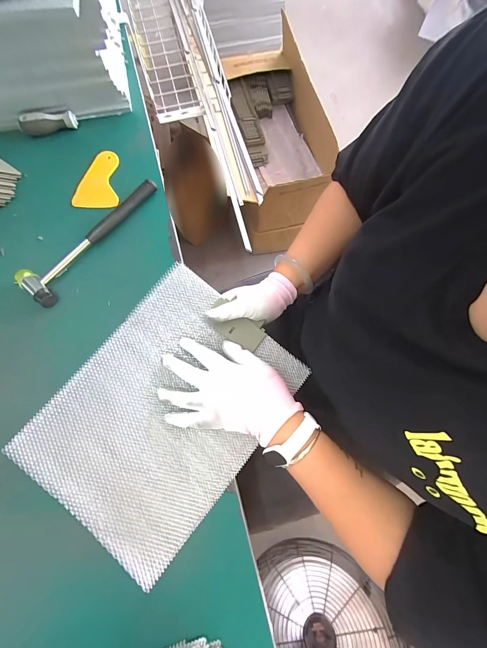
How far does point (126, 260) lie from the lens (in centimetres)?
44.4

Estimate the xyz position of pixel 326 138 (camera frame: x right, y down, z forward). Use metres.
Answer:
(0.342, -0.769, 1.127)

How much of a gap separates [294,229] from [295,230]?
0.011m

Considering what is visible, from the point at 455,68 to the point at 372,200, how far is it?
119 millimetres

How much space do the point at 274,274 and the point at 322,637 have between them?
0.908 m

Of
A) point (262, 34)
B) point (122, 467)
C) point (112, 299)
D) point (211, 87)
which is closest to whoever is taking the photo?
point (122, 467)

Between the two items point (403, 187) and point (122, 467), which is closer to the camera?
point (403, 187)

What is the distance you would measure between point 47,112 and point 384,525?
732 mm

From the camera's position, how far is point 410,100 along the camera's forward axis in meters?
0.216

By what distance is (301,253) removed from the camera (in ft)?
1.298

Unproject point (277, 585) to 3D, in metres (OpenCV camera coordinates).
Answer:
(0.097, 0.746, 0.774)

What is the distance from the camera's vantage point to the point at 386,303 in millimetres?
239

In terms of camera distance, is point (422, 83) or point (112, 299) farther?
point (112, 299)

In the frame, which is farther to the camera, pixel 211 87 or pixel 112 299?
pixel 211 87

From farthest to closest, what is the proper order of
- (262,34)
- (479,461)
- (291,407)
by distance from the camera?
(262,34) > (291,407) > (479,461)

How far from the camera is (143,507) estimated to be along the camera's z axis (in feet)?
1.115

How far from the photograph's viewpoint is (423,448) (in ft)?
0.705

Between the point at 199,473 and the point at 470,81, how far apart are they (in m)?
0.437

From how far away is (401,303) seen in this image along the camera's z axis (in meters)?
0.228

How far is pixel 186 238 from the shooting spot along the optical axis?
1201mm

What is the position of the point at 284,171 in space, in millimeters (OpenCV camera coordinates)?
(140, -521, 929)

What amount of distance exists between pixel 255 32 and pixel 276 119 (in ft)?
1.900

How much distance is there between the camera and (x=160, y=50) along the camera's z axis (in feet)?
2.398
